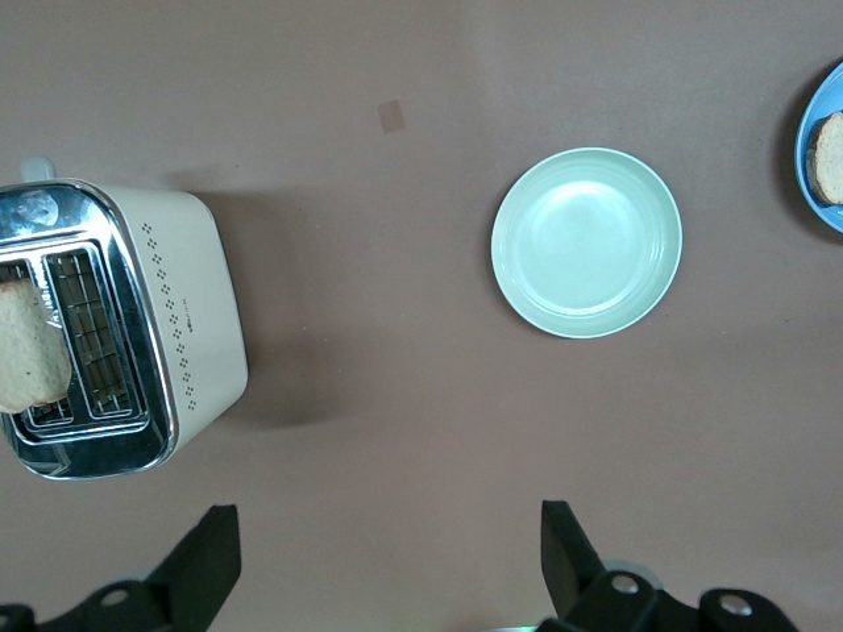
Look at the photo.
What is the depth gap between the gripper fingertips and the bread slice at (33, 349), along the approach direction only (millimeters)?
Approx. 251 mm
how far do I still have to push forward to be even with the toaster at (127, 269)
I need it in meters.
Approx. 0.245 m
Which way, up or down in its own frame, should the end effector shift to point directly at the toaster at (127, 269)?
Up
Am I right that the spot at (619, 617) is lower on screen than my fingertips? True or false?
True
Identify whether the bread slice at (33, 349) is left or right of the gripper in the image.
Left
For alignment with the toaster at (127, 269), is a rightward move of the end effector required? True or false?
False
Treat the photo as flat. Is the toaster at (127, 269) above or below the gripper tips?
Above
